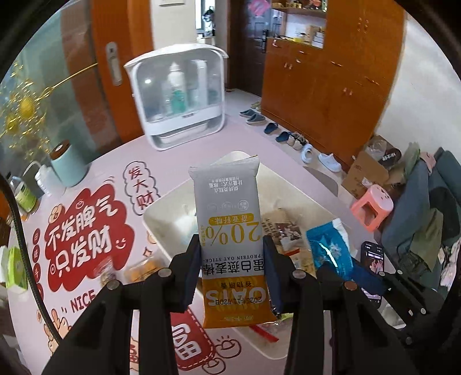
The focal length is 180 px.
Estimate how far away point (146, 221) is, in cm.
27.3
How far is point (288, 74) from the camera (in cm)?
149.9
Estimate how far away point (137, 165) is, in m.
0.48
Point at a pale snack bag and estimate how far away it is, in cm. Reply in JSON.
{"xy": [236, 296], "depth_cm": 10.0}
